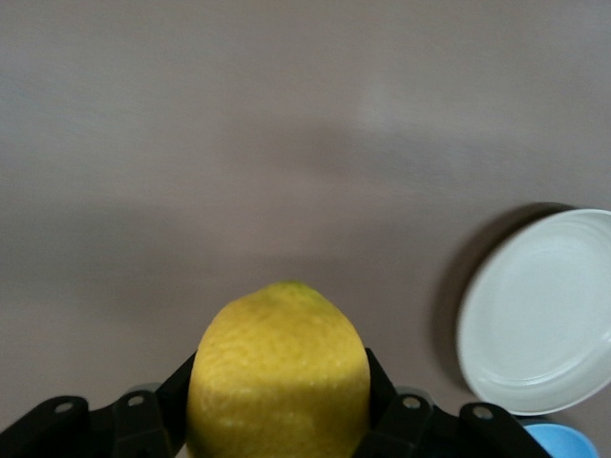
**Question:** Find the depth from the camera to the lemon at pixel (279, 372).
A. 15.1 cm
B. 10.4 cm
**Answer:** B. 10.4 cm

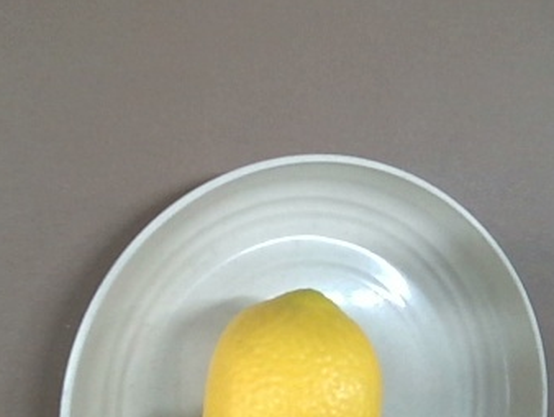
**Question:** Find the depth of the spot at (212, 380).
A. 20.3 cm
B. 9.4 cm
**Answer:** A. 20.3 cm

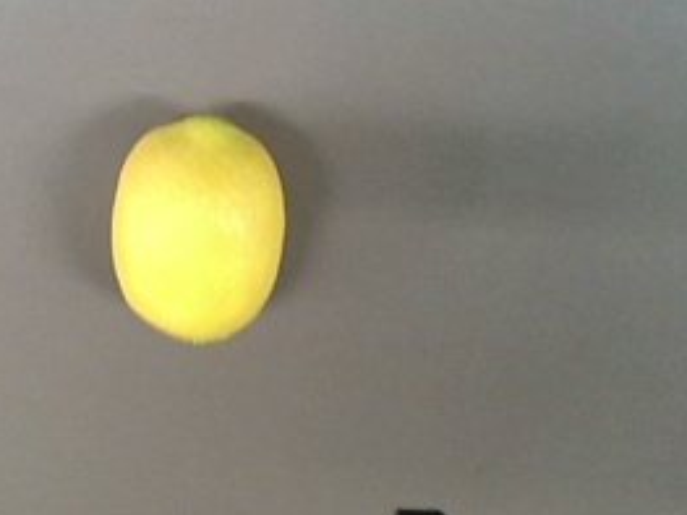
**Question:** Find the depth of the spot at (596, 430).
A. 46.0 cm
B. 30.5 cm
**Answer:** A. 46.0 cm

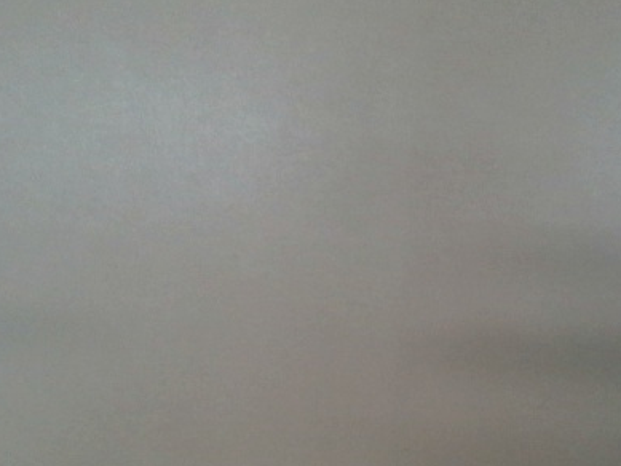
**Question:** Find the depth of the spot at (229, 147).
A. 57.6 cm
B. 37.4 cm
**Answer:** A. 57.6 cm

